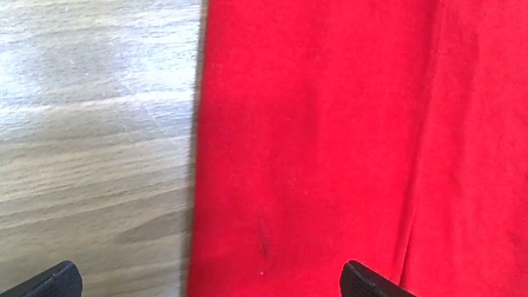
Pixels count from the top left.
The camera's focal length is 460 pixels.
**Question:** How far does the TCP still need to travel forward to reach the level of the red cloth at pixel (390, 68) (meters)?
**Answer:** 0.112

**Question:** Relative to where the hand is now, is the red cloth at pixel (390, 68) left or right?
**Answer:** right

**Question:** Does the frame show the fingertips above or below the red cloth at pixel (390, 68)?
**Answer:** below

